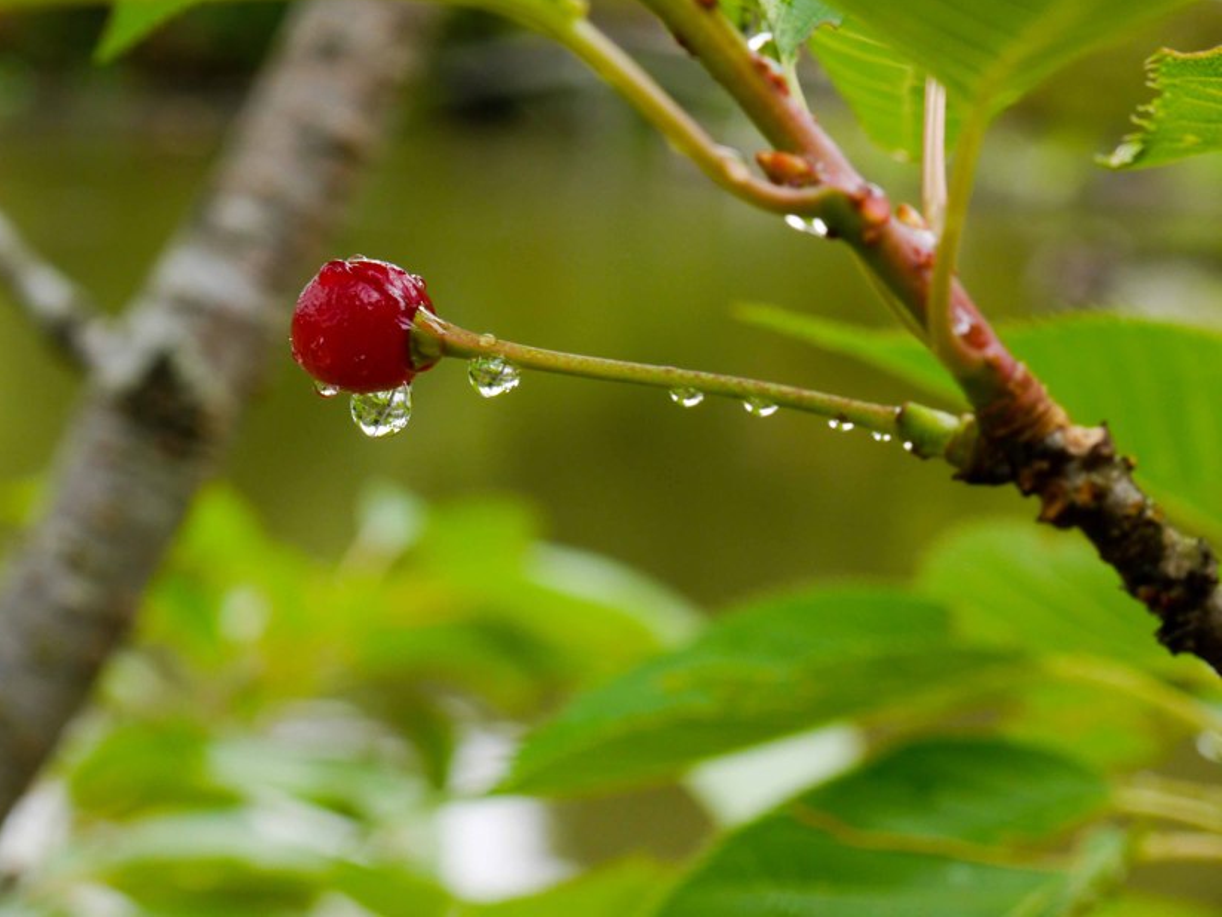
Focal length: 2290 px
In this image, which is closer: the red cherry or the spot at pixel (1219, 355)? The red cherry.
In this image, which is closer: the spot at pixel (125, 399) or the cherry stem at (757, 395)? The cherry stem at (757, 395).
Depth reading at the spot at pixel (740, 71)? Roughly 16.5 centimetres.
